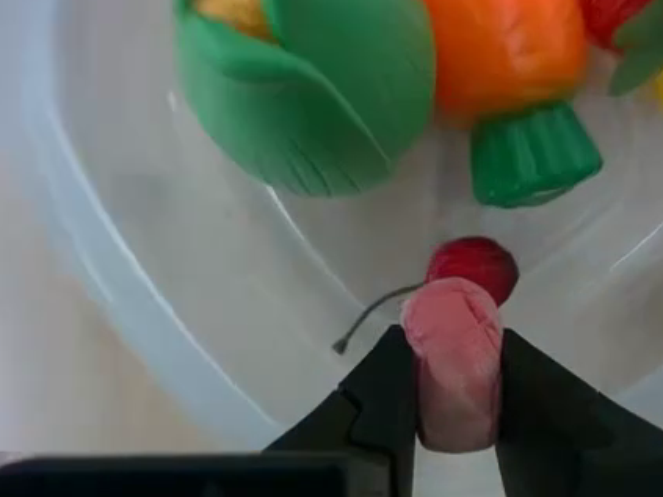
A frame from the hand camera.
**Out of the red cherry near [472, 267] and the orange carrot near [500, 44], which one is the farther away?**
red cherry

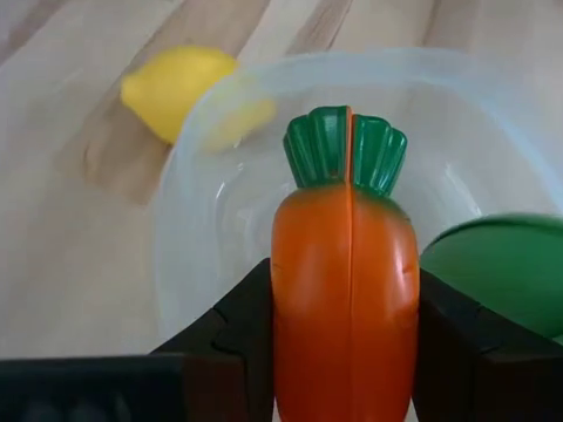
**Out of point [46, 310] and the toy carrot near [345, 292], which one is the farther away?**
point [46, 310]

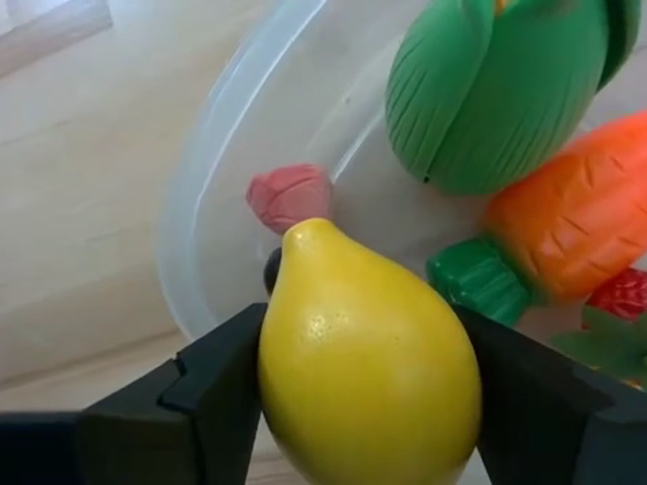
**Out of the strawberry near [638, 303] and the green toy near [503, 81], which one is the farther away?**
strawberry

